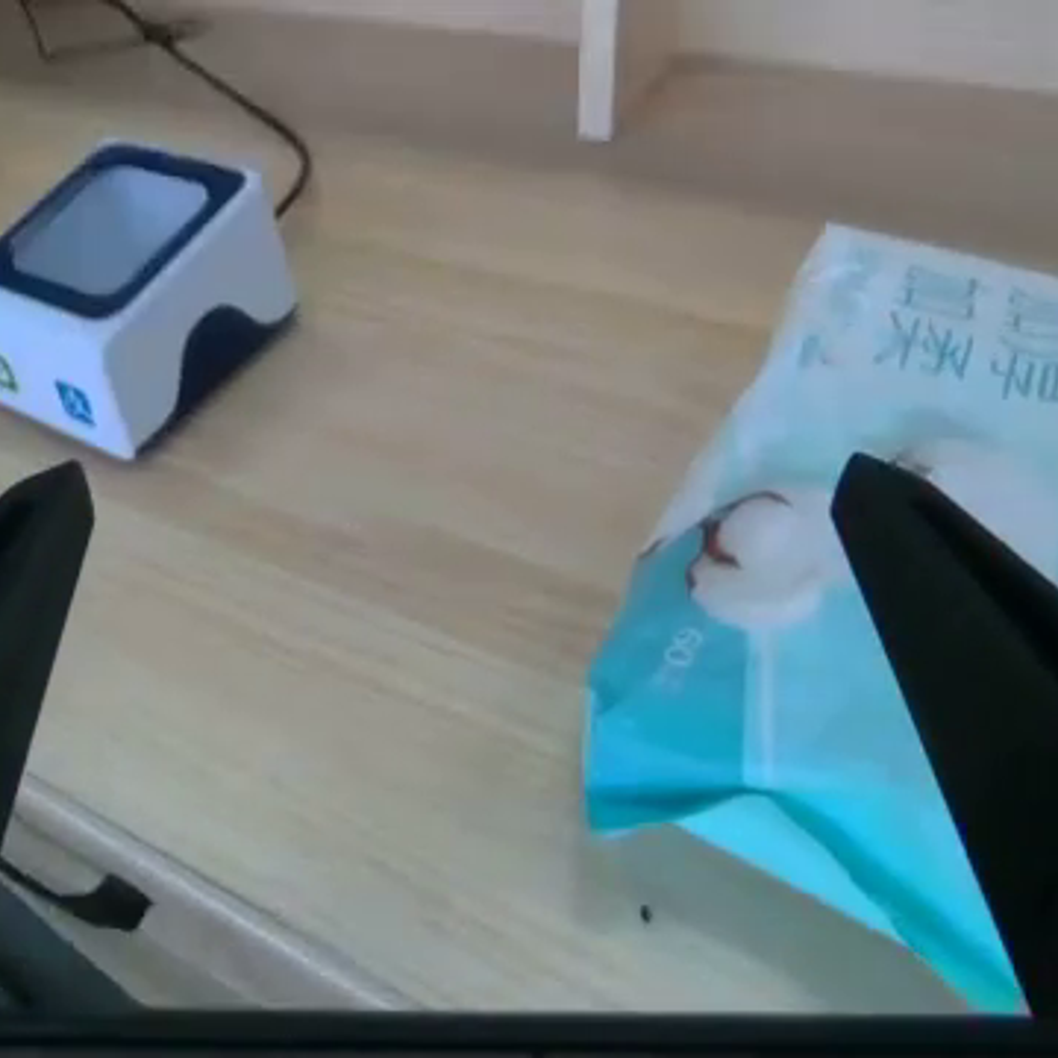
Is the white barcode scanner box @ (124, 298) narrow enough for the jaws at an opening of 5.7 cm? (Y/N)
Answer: N
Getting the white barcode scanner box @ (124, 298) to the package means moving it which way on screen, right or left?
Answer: Right
